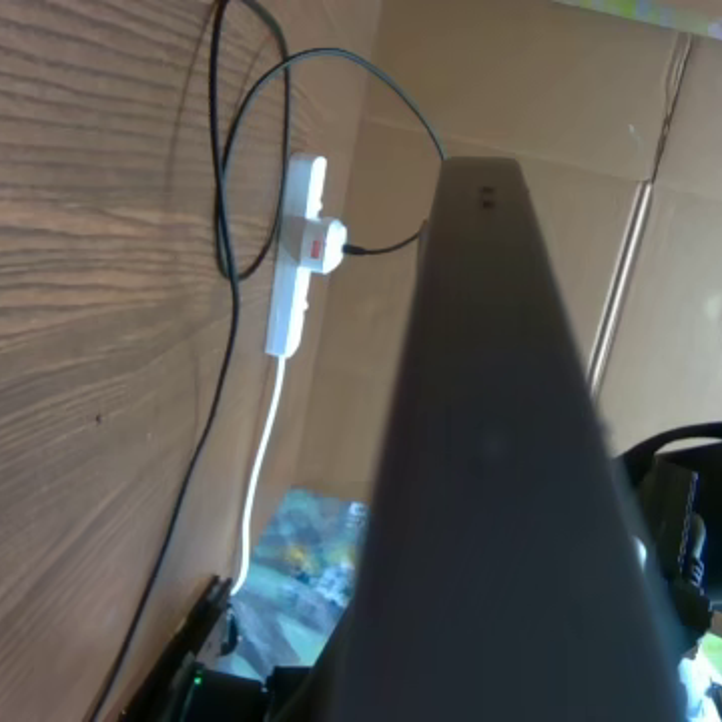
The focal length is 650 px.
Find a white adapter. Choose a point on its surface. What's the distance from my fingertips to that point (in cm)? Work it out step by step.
Where the fingertips would meet: pixel (415, 593), depth ≈ 9.5 cm
White adapter: pixel (313, 237), depth ≈ 62.2 cm
Ahead = object depth − fingertip depth = 62.2 − 9.5 = 52.7 cm
Right of the fingertips ≈ -10.2 cm
Down from the fingertips ≈ -15.3 cm
Distance = √(ahead² + right² + down²) = √(52.7² + (-10.2)² + (-15.3)²) = 55.8 cm
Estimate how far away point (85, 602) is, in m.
0.37
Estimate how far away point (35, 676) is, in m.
0.33
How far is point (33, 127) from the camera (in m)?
0.24
